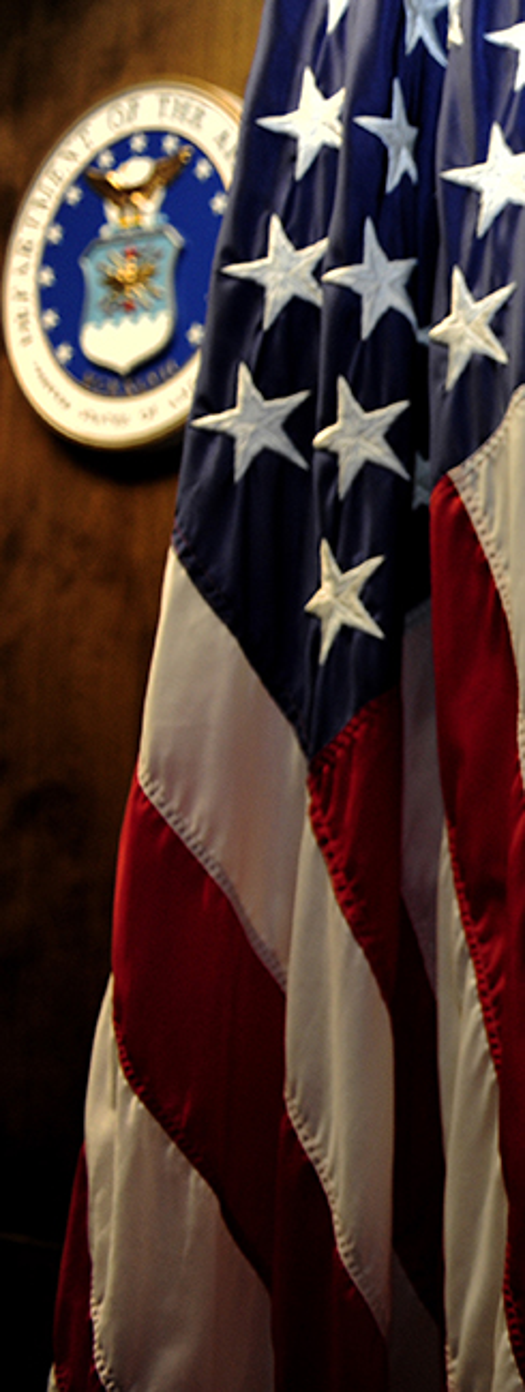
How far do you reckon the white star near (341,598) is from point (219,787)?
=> Roughly 122 millimeters.
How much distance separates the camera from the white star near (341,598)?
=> Roughly 918 millimeters.
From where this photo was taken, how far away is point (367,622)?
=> Roughly 911 millimeters.
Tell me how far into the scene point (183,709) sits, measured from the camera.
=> Roughly 955 millimeters.
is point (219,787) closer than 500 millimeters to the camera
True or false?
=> False.
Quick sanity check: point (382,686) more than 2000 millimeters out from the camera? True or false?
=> False.
